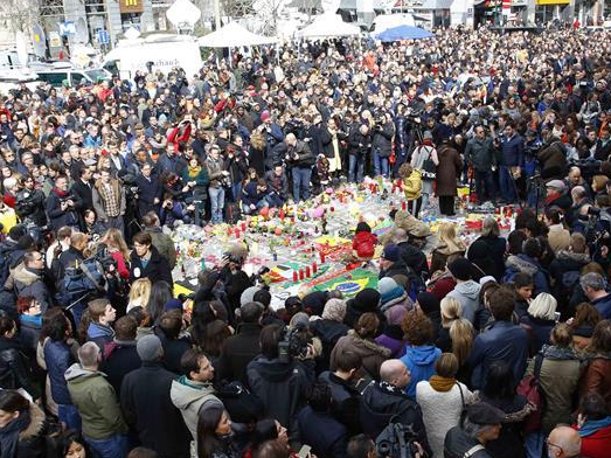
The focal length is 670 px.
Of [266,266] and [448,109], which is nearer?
[266,266]

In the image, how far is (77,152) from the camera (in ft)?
41.6

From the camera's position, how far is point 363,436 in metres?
3.97

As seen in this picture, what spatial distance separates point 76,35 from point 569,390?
48694mm

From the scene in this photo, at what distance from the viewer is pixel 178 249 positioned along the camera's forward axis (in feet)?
39.2

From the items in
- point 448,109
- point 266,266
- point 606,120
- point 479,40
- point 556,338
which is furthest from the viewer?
point 479,40

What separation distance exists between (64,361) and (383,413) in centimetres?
283

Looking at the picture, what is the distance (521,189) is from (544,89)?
7.54m

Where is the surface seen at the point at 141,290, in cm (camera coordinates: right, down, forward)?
(-164, 63, 680)

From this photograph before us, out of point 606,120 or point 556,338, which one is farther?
point 606,120

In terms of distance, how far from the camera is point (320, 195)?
14112 mm

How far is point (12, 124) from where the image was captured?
710 inches

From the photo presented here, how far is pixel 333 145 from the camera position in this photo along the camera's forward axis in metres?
14.5

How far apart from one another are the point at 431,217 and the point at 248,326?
8.17 meters

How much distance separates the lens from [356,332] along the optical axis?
5.17 metres

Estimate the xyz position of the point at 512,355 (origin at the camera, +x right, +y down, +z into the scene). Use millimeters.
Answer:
(1648, 1010, 5161)

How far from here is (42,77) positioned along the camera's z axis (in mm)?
27213

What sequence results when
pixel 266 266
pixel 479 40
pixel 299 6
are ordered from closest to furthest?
pixel 266 266, pixel 479 40, pixel 299 6

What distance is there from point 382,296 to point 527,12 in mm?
56574

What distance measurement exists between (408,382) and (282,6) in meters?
39.2

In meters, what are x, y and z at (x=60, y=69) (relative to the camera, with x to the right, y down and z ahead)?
(-9.83, -6.38, 27.90)

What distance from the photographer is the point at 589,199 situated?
8772mm

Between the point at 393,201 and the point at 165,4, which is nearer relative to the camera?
the point at 393,201
